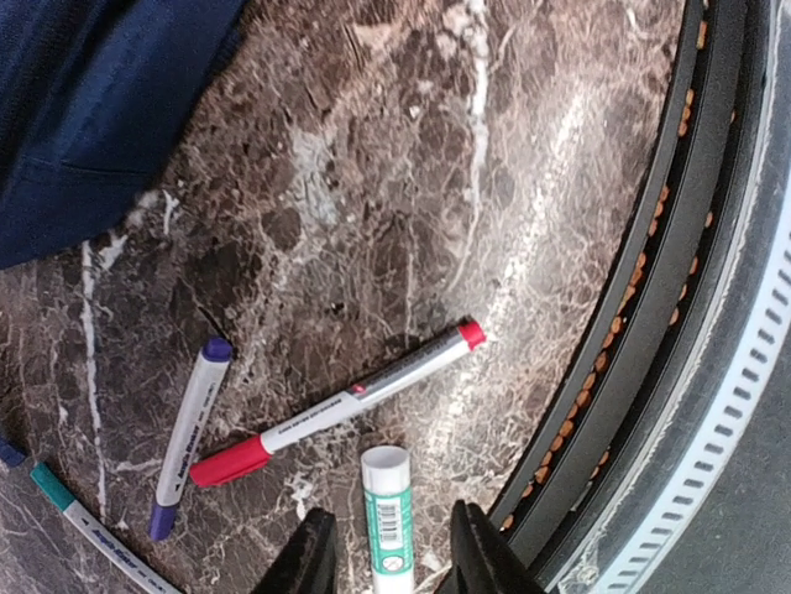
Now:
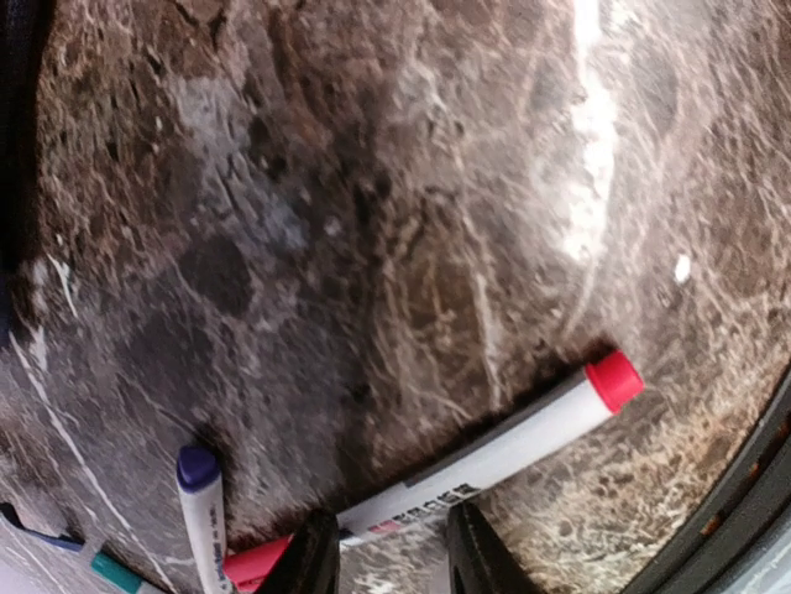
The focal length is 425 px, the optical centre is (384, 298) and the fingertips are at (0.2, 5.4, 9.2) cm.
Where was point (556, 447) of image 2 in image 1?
[438, 368]
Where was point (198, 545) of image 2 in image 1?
[182, 425]
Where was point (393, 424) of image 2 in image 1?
[350, 331]
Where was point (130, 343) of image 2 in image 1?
[202, 257]
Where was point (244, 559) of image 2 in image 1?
[205, 460]
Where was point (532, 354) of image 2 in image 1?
[429, 300]
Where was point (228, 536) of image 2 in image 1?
[205, 423]
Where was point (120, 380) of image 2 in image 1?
[178, 282]
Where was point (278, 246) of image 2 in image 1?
[321, 221]
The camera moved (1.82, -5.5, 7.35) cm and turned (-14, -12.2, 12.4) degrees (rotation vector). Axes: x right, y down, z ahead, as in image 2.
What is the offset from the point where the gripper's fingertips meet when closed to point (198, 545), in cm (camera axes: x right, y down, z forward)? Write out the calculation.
Match in image 1: (182, 425)
Lens distortion: too large to triangulate
Estimated depth ≈ 11.2 cm
Right of the camera ≈ -6.0 cm
Down from the camera ≈ 7.9 cm
Offset = (right, down, depth) − fingertips = (-6.0, 7.9, 11.2) − (0.2, 5.4, 9.2) = (-6.2, 2.5, 2.0) cm
Between the fingers? no
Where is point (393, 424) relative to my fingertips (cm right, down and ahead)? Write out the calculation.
Match in image 1: (350, 331)
Lens distortion: small
With the camera's turn undone = (350, 331) rotated by (14, 12.2, -12.4) degrees = (437, 223)
Disparity in y = 223 − 424 = -201 px
Pixels from centre = 223 − 298 = -75 px
Depth = (focal length × move down − pixels from centre × move ahead) / disparity = (425 × (-5.5) − (-75) × 7.35) / (-201) = (-2337.5 − (-551.25)) / (-201) = -1786.25 / (-201) = 8.9 cm
Right of the camera = (x − centre x) × depth / focal length = (393 − 384) × 8.9 / 425 = 0.2 cm
Down from the camera = (y − centre y) × depth / focal length = (424 − 298) × 8.9 / 425 = 2.6 cm
Offset = (right, down, depth) − fingertips = (0.2, 2.6, 8.9) − (0.2, 5.4, 9.2) = (0.0, -2.8, -0.3) cm
Between the fingers? no
